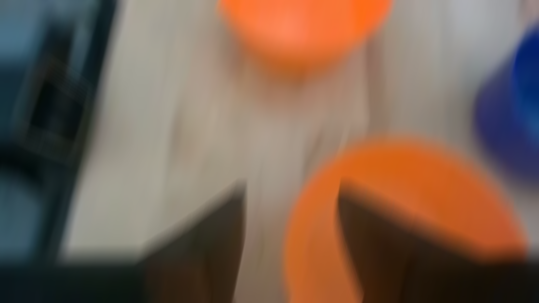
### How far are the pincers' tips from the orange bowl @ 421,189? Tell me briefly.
About 103 mm.

